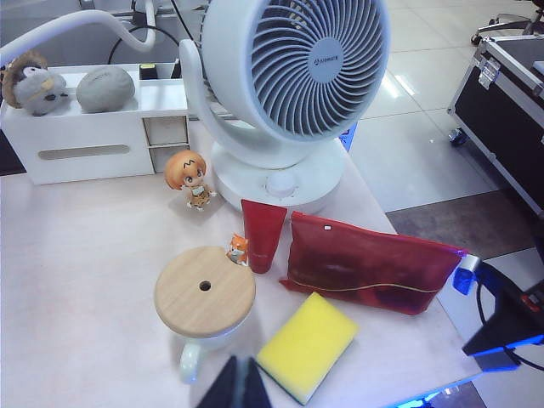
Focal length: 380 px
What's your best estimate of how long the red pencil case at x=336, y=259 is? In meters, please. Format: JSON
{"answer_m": 0.186}
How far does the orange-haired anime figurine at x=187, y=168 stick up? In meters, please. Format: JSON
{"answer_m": 0.098}
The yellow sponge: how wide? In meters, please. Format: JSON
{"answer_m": 0.065}
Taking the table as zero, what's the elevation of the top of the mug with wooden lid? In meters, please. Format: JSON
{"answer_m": 0.082}
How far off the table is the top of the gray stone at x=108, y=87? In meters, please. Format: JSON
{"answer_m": 0.160}
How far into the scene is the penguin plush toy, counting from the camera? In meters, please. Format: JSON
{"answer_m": 0.478}
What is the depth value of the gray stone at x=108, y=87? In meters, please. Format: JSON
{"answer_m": 0.503}
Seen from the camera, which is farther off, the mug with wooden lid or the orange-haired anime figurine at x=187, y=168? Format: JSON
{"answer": "orange-haired anime figurine"}
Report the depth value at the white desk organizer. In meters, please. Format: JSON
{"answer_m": 0.536}
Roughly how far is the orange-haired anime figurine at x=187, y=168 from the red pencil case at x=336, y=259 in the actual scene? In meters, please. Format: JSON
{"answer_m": 0.223}
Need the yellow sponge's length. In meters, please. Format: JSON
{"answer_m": 0.105}
